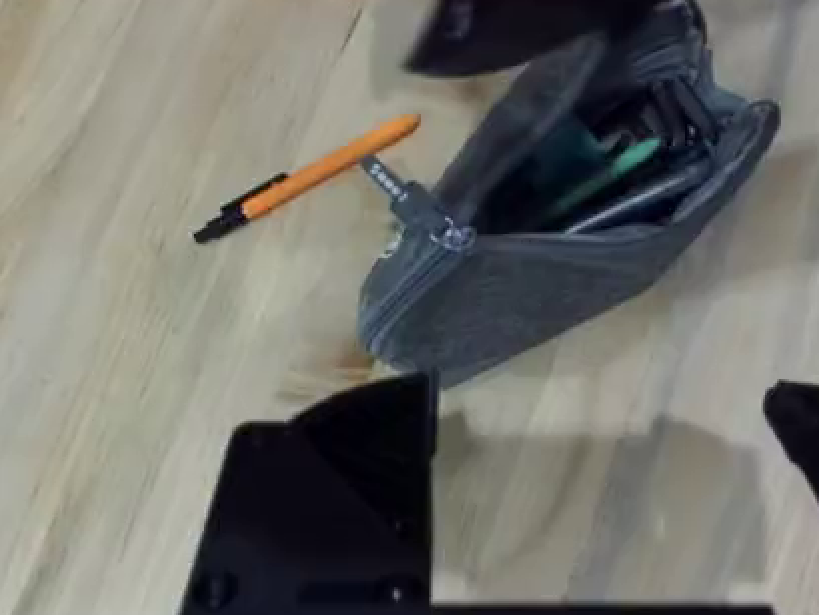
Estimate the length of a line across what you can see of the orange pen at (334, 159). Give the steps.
Physical size ~ 14.6 cm
Endpoints: (195, 236), (417, 115)
Apparent size = sqrt((417 - 195)**2 + (236 - 115)**2) = 253 px
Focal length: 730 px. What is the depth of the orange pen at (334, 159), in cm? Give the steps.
Distance = focal length * physical size / apparent size = 730 * 14.6 / 253 = 42.1 cm
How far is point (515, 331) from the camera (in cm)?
37.7
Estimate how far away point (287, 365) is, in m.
0.41
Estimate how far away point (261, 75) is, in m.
0.45
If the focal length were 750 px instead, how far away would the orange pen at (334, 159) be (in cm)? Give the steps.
Distance = focal length * physical size / apparent size = 750 * 14.6 / 253 = 43.3 cm
